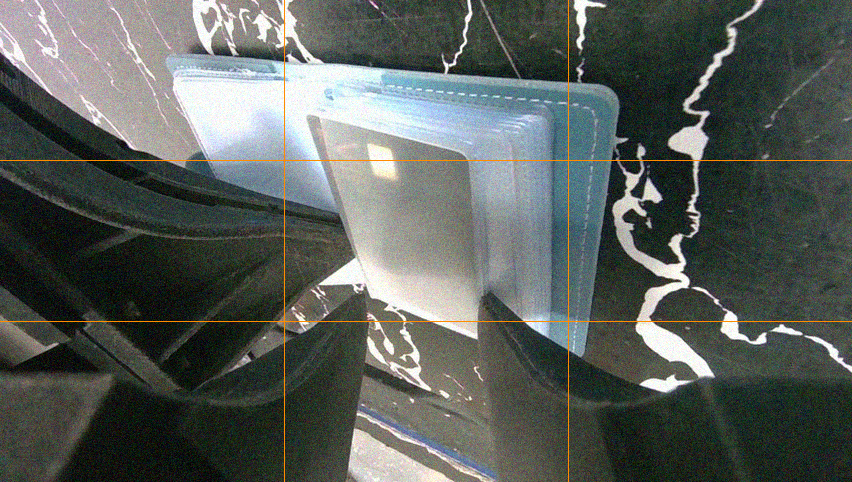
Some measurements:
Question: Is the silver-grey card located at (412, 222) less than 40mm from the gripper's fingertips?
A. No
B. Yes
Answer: B. Yes

